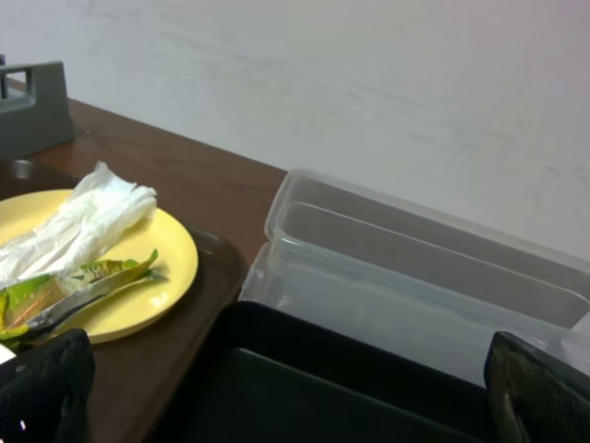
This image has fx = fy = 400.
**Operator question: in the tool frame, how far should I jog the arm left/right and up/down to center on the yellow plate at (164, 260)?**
Go 4.4 in to the left and 4.5 in down.

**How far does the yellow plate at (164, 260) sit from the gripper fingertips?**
I estimate 11.5 in.

